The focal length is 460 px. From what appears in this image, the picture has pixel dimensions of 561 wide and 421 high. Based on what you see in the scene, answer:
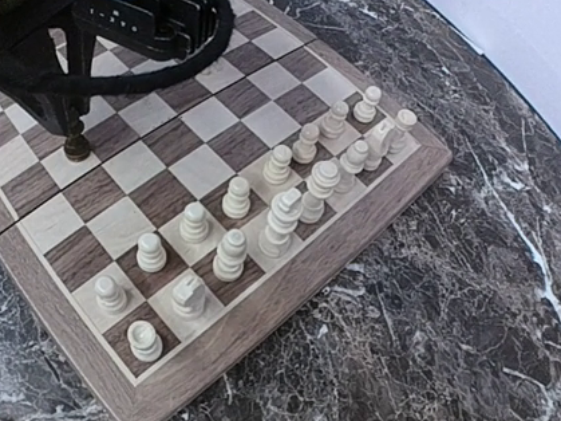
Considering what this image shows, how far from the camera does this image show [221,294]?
24.5 centimetres

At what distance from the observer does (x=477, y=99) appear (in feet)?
1.330

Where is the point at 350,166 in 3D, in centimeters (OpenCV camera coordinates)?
(4.1, -2.6, 27.0)

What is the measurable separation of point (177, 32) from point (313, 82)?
196mm

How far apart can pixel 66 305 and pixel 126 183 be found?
83 mm

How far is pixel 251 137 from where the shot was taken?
0.299m

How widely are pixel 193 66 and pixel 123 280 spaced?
0.137 metres

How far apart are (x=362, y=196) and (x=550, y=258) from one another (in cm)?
18.2

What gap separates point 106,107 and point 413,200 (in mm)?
217

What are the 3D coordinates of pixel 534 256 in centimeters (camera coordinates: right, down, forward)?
(20.6, 3.4, 33.2)

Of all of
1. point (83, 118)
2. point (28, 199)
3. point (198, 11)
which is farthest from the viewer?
point (83, 118)

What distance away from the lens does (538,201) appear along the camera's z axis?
36.0 cm

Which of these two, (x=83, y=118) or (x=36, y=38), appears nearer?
(x=36, y=38)

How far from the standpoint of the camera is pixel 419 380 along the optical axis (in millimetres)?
268

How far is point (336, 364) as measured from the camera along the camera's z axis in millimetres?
264

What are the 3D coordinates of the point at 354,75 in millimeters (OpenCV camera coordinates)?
(59, -105, 347)

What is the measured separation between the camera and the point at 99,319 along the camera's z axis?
0.225 metres

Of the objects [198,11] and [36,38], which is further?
[36,38]

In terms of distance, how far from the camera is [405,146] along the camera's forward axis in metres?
0.322

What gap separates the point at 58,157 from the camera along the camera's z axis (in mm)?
267

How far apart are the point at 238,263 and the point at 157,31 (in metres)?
0.125

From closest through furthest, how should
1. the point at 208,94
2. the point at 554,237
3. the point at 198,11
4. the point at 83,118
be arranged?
the point at 198,11, the point at 83,118, the point at 208,94, the point at 554,237
